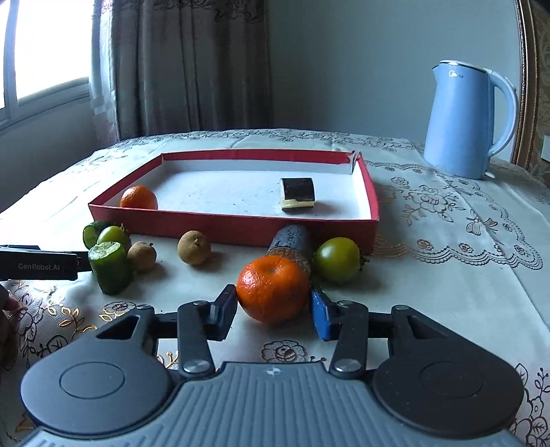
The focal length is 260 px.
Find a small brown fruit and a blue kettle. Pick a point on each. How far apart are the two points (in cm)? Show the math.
Small brown fruit: at (193, 246), depth ≈ 20.3 cm
Blue kettle: at (459, 146), depth ≈ 38.4 cm
Offset across the image ≈ 46.0 cm
Depth offset = 38.4 − 20.3 = 18.1 cm
Distance = √(offset across the image² + depth offset²) = √(46.0² + 18.1²) = 49.4 cm
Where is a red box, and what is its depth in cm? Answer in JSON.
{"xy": [232, 202], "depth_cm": 30.7}
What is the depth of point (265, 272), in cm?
13.1
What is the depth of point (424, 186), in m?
0.350
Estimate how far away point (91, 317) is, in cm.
15.3
